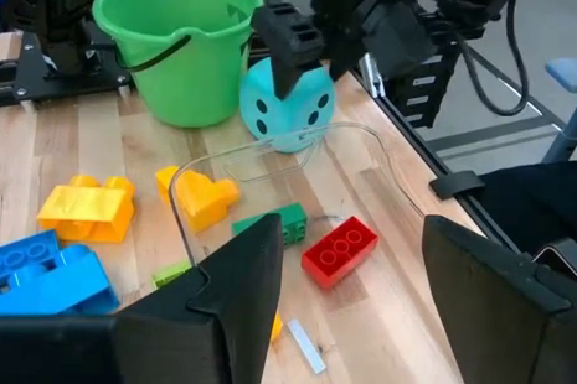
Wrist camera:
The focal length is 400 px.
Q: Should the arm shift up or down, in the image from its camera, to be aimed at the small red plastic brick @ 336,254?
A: Move down in the image.
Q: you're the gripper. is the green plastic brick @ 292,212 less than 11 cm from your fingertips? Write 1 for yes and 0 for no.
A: 0
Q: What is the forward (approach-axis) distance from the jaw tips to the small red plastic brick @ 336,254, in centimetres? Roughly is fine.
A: About 20 cm, forward only.
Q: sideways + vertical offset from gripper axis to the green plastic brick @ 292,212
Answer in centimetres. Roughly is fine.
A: You'd move 4 cm left and 10 cm down.
